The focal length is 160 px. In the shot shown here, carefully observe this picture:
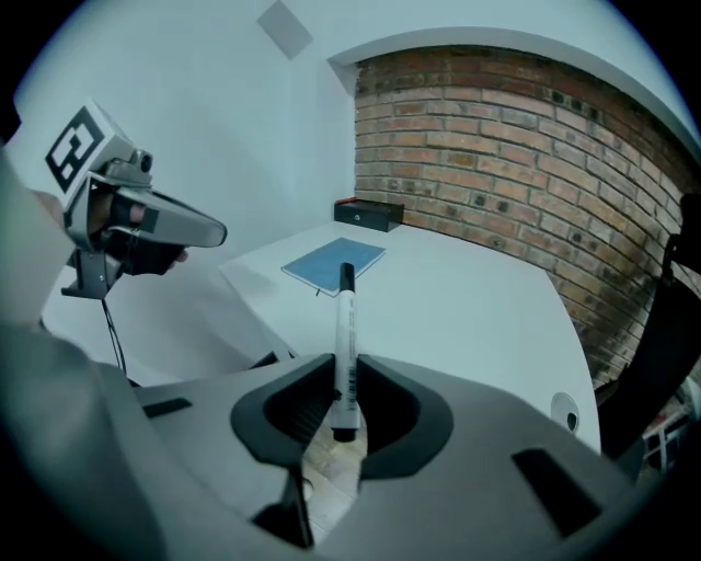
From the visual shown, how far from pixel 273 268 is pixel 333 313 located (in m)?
0.197

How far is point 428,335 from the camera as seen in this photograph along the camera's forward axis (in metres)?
0.213

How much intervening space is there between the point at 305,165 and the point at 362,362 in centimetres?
62.7

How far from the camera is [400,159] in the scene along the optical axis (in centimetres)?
53.2

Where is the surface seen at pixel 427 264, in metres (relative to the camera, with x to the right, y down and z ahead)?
(0.187, -0.026, 0.374)

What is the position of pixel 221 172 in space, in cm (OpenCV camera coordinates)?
(-41.6, -33.6, 40.8)

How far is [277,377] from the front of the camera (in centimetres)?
7.2

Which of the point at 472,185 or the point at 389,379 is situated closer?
the point at 389,379

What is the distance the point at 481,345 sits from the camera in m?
0.188

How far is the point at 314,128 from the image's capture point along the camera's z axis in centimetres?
46.0

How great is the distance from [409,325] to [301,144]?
0.638m

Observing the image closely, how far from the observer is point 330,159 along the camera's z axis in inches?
22.02

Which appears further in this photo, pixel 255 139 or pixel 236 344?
pixel 236 344

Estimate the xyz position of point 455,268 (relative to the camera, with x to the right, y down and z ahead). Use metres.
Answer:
(0.253, -0.016, 0.358)

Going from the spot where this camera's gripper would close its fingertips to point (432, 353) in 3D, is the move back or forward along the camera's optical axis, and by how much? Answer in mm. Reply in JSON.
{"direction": "forward", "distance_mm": 84}

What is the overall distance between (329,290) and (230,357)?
27.97 inches

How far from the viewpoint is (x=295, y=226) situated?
23.61 inches

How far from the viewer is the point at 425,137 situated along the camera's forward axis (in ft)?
1.450

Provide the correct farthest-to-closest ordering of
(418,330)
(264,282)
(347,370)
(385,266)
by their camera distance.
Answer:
(385,266), (264,282), (418,330), (347,370)

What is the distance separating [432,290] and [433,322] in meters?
0.079

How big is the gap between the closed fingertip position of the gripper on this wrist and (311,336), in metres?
0.124

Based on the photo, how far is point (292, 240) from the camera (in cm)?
49.6

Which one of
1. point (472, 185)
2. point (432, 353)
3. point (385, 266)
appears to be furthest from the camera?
point (472, 185)

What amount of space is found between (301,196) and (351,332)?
565 millimetres

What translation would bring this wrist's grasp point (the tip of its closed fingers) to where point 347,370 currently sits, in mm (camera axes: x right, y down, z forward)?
(6, 15, 1)

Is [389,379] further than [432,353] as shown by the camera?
No

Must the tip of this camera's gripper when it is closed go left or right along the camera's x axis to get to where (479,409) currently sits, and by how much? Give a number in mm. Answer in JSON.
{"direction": "right", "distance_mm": 55}
